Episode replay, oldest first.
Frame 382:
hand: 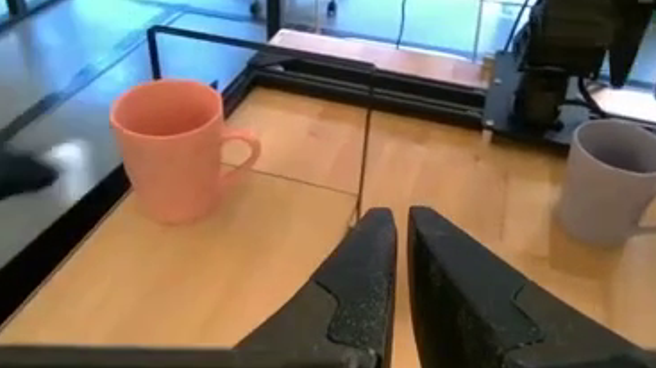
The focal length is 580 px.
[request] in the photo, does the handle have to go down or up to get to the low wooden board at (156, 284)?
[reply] Down.
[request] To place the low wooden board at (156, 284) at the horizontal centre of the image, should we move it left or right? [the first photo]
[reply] Right.
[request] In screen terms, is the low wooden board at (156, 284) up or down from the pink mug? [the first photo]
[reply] Down.
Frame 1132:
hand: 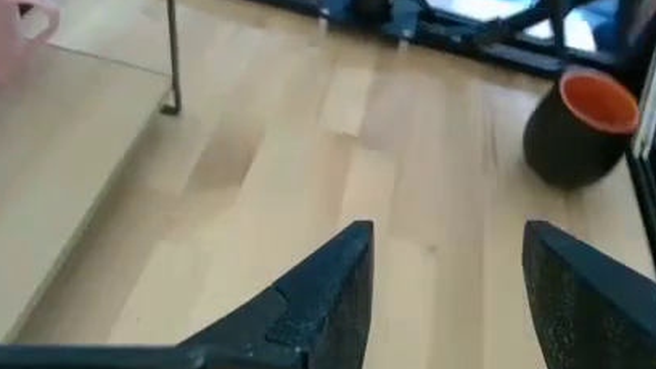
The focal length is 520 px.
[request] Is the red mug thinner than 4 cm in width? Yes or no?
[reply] No.
